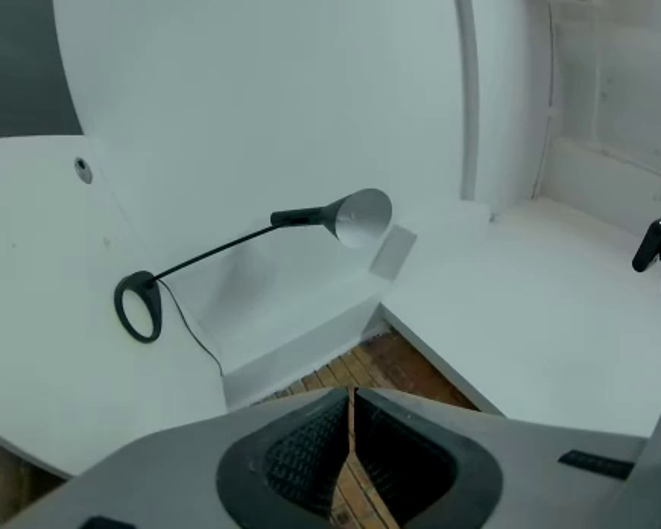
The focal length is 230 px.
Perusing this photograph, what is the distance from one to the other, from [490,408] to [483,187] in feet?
3.25

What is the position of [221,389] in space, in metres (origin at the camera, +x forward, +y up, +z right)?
(0.599, -0.369, -0.332)

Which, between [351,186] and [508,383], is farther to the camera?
[351,186]

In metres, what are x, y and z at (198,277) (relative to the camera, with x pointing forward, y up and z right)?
(0.642, -0.035, -0.397)

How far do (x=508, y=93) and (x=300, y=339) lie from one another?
1.44m

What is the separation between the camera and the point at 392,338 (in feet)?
2.82

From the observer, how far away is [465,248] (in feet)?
3.18

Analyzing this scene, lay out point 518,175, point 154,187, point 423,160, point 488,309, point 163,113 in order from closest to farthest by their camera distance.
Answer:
point 163,113, point 154,187, point 488,309, point 423,160, point 518,175

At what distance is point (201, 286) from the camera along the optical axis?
65.6 cm

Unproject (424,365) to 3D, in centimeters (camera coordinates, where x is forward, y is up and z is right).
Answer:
(72.5, -36.0, 33.2)

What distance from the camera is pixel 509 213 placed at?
1.16 m

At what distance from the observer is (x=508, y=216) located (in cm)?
113.4

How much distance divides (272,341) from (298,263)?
27.6 centimetres

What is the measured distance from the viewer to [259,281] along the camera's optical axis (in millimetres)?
741

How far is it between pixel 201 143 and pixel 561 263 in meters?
1.41

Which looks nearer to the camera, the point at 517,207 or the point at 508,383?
the point at 508,383

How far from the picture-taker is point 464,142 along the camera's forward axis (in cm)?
86.6

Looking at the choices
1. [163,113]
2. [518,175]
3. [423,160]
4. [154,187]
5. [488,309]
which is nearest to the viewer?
[163,113]

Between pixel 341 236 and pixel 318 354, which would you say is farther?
pixel 318 354

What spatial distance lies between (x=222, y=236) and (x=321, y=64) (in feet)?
1.82

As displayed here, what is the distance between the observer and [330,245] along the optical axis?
0.81m

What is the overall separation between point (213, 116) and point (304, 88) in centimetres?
24.9

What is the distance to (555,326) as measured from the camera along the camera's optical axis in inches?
21.44
